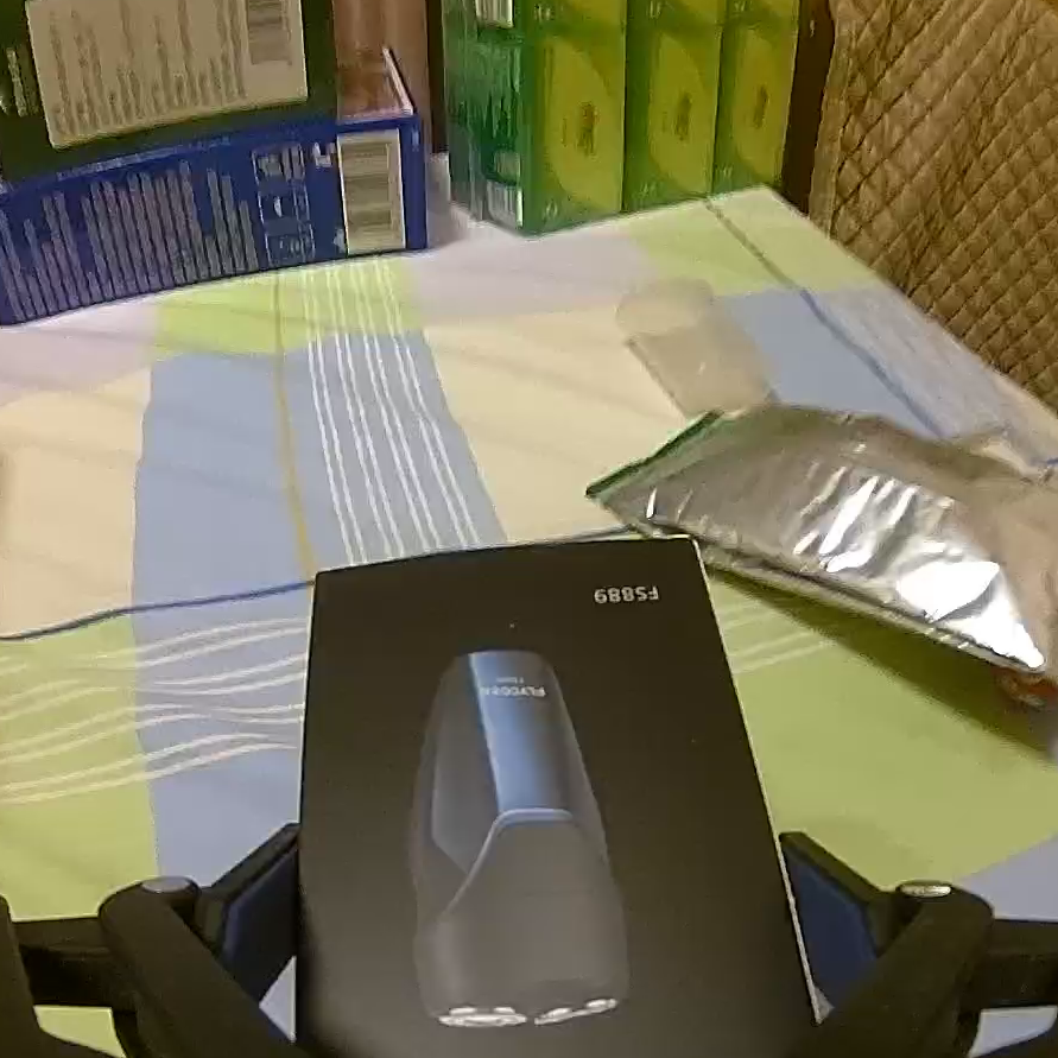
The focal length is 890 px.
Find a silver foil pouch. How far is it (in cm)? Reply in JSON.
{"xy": [938, 539], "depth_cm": 27.1}
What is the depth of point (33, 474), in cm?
35.7
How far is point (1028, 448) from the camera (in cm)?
39.4
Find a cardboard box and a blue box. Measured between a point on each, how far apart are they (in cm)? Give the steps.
Cardboard box: pixel (543, 876), depth ≈ 12.9 cm
Blue box: pixel (311, 191), depth ≈ 45.4 cm
Difference in the image plane ≈ 31.9 cm
Depth difference = 45.4 - 12.9 = 32.5 cm
Straight-line distance = √(difference in the image plane² + depth difference²) = √(31.9² + 32.5²) = 45.5 cm
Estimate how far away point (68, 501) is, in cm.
34.5
